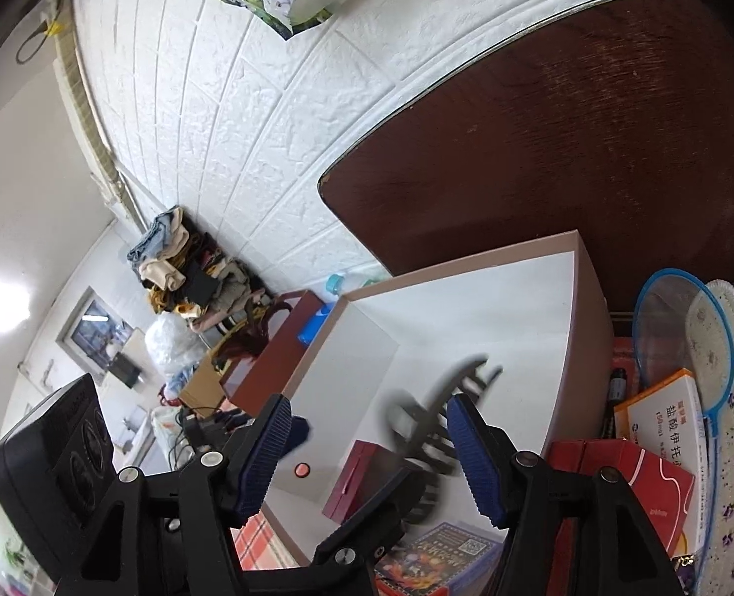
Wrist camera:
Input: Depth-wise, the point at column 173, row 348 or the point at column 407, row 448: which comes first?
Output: The point at column 407, row 448 is nearer the lens.
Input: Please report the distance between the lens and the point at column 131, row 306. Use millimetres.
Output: The depth is 1779 mm.
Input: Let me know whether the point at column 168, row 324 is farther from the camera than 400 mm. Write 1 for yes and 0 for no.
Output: 1
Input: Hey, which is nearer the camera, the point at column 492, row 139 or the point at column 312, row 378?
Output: The point at column 492, row 139 is closest.
